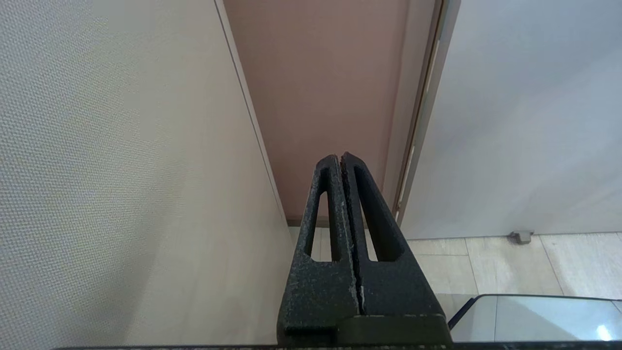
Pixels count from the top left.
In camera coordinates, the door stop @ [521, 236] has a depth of 77.4 cm.
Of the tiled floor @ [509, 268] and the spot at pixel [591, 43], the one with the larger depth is the tiled floor @ [509, 268].
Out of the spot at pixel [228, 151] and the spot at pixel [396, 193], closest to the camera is the spot at pixel [228, 151].
